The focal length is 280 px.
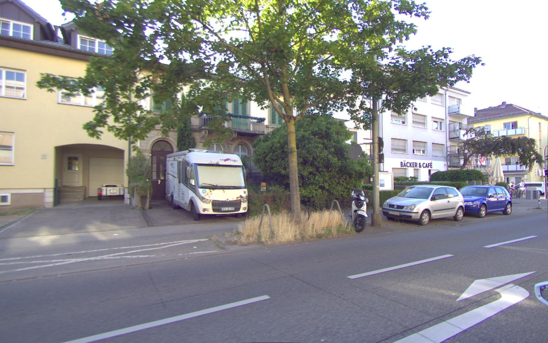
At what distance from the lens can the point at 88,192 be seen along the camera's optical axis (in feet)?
64.8

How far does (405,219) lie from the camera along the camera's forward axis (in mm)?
11258

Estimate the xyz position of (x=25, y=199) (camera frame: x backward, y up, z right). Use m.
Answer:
(-13.68, -1.22, -12.18)

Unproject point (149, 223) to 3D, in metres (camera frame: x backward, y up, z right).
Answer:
(-9.75, -1.67, -4.41)

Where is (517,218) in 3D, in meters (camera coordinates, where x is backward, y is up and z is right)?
(-11.54, -1.79, 9.93)

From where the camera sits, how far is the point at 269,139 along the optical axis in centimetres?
1415

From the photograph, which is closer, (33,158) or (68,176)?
(33,158)

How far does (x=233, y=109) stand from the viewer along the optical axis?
18689 mm

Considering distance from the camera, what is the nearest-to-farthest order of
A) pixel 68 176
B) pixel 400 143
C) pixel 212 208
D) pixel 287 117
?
pixel 287 117 < pixel 212 208 < pixel 68 176 < pixel 400 143

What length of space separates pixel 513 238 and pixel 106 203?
16231 mm

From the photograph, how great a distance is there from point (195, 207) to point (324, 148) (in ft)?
20.7

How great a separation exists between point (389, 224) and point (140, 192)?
11.4m

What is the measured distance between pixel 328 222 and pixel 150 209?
8.27 meters

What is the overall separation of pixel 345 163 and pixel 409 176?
54.1 ft

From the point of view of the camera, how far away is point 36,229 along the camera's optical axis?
28.0 feet

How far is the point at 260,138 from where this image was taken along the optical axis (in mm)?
15970

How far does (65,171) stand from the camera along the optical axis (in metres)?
18.9

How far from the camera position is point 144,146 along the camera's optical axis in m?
16.3

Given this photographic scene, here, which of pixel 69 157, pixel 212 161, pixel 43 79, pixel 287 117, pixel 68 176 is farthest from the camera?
pixel 69 157

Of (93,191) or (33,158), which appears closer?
(33,158)

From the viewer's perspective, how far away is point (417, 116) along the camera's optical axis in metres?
30.5

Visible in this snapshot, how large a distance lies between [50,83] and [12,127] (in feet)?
32.0
